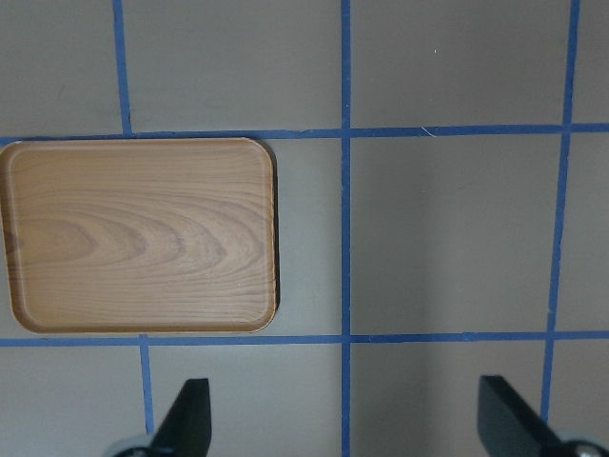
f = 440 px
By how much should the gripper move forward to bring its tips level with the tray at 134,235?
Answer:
roughly 0.350 meters
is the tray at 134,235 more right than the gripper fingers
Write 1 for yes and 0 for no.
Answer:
0
